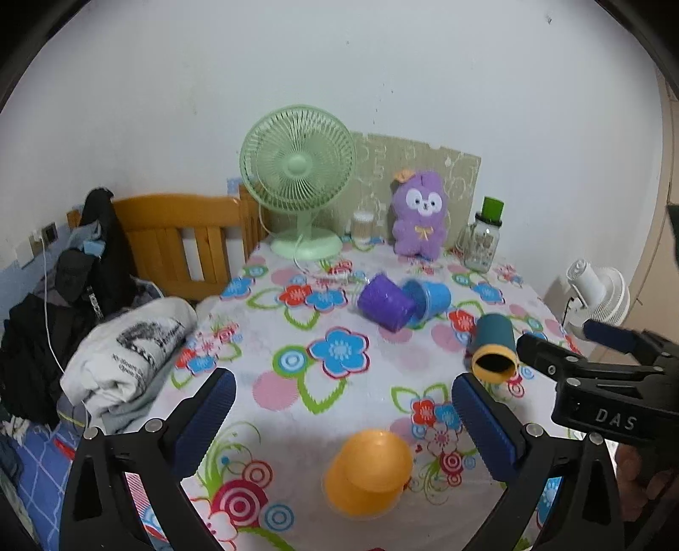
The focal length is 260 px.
Check which of the green fan near (x=297, y=178) and the wooden chair near (x=183, y=242) is farther from the camera.
[a] the wooden chair
[b] the green fan
[a]
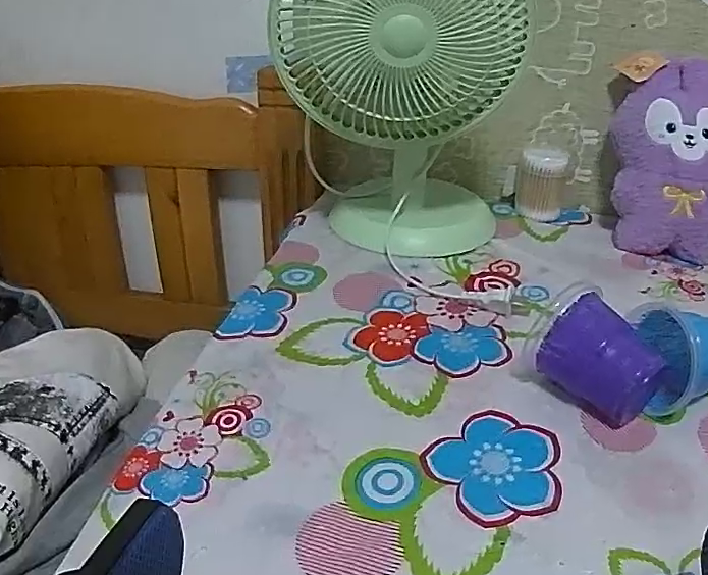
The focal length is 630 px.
Check which of the floral tablecloth near (x=330, y=460) and the surface at (x=287, y=337) is farther from the camera.
[a] the floral tablecloth near (x=330, y=460)
[b] the surface at (x=287, y=337)
[b]
